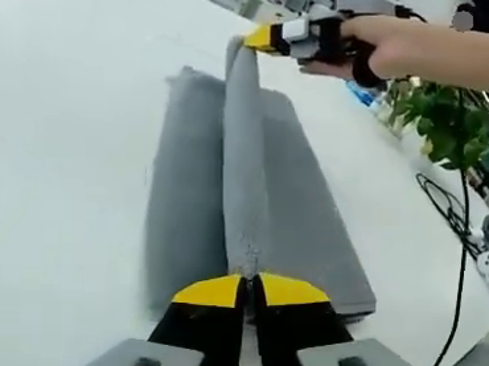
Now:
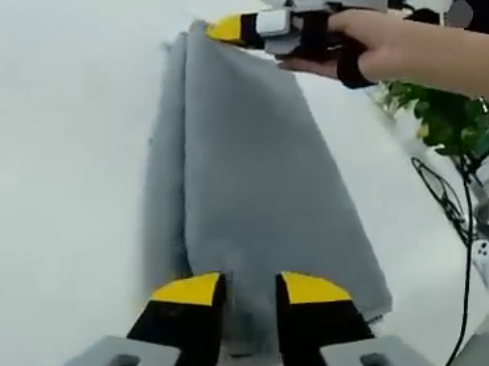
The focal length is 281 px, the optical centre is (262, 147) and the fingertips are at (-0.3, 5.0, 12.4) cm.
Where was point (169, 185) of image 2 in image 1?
[171, 202]
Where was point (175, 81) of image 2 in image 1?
[176, 111]
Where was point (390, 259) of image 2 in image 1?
[387, 273]
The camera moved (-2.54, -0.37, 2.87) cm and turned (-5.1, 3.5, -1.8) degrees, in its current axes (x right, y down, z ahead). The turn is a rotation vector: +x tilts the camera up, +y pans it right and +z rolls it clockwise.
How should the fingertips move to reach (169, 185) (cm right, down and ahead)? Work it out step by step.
Same point in image 1: (171, 202)
Lens distortion: too large to triangulate
Depth by eye ≈ 17.4 cm
Right of the camera ≈ -6.0 cm
Down from the camera ≈ 2.4 cm
From the fingertips = (right, down, depth) − fingertips = (-6.0, 2.4, 17.4) − (-0.3, 5.0, 12.4) = (-5.7, -2.6, 5.0) cm
Would closing now pinch that exact spot? no
